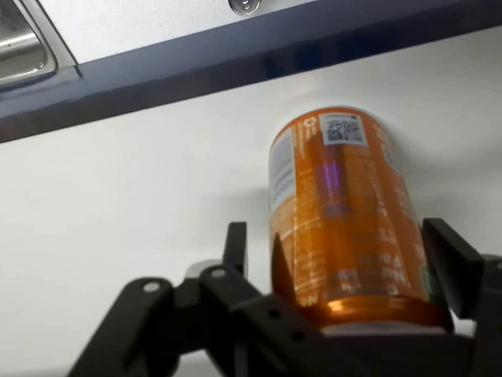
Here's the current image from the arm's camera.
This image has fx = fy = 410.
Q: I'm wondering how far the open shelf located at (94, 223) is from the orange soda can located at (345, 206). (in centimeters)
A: 15 cm
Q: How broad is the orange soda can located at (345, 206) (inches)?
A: 2 in
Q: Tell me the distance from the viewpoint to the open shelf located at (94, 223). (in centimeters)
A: 23 cm
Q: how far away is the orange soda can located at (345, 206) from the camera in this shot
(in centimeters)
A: 14 cm
